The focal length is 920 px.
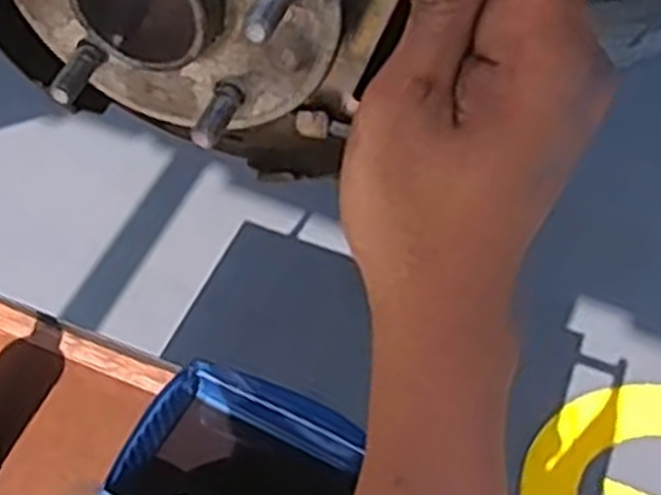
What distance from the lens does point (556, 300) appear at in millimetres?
2192

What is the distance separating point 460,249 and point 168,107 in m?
0.169

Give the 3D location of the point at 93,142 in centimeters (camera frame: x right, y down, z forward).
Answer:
(-59.6, -26.4, 225.2)

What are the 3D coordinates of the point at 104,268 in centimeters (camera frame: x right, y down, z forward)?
(-52.6, 4.7, 208.4)

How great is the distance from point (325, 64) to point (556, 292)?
1916mm

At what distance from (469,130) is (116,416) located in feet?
2.796

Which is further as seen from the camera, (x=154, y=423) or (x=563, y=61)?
(x=154, y=423)

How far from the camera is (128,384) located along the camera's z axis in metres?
1.078

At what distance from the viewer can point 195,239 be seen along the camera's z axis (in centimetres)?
214.1

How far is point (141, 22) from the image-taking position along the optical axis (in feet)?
1.235

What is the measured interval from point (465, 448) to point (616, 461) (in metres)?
1.788

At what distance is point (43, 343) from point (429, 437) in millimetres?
853

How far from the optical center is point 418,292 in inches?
12.46

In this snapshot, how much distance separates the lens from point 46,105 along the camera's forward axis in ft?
7.439

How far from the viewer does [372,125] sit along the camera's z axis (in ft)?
0.998

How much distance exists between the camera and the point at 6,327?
109.0 centimetres

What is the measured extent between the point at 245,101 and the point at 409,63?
11.3 cm

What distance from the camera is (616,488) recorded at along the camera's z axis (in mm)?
1995

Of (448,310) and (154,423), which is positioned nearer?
(448,310)

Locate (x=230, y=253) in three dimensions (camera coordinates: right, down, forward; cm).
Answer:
(-24.1, 1.5, 214.7)
